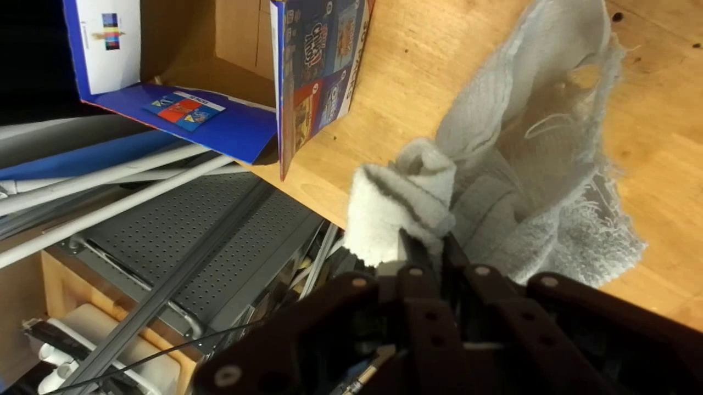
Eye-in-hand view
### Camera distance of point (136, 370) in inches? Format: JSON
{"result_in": 37.8}

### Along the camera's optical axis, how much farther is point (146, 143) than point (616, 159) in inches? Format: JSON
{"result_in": 38.8}

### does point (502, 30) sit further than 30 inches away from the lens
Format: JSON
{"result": false}

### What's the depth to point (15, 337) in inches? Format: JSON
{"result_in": 48.8}

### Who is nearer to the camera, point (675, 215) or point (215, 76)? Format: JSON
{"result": "point (675, 215)"}

